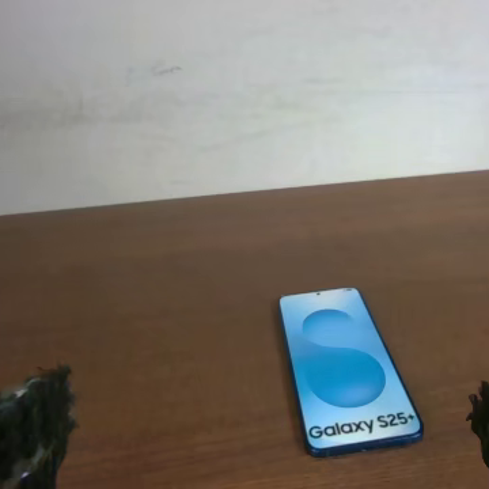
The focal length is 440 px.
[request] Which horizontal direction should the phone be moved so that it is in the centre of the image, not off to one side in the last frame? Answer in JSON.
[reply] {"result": "left"}
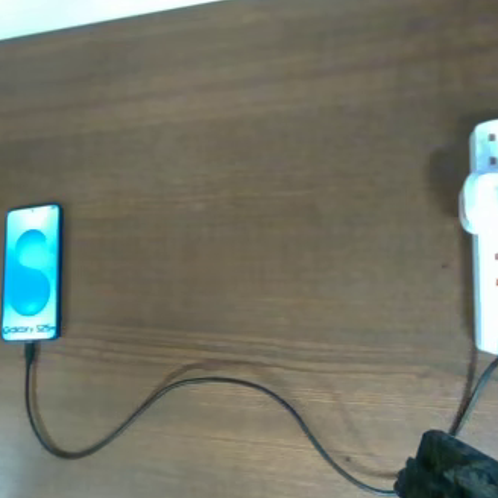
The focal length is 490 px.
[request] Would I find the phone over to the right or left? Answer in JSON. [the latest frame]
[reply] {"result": "left"}
